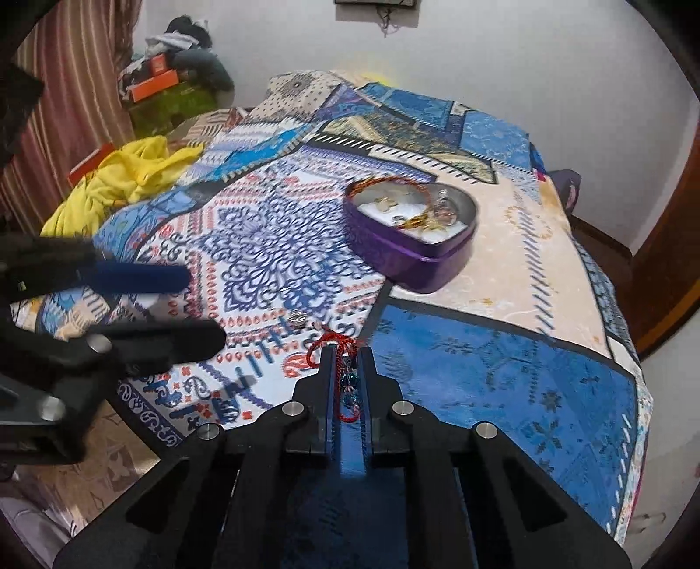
Quick one: the spot at pixel <317, 282> or the spot at pixel <539, 406>, which is farther out from the camera?
=> spot at pixel <317, 282>
Is the spot at pixel <169, 165> farther from the camera than the spot at pixel <547, 287>? Return a boolean.
=> True
What distance separates the spot at pixel <439, 85> from the spot at pixel <539, 406>, in meters? Leave out the unit.
=> 1.470
From where this photo was taken, how far away is the spot at pixel <351, 413>, in meters? Leave out the unit.
=> 0.110
Depth-wise, the spot at pixel <439, 85> or the spot at pixel <295, 108>: which comes first?
=> spot at pixel <295, 108>
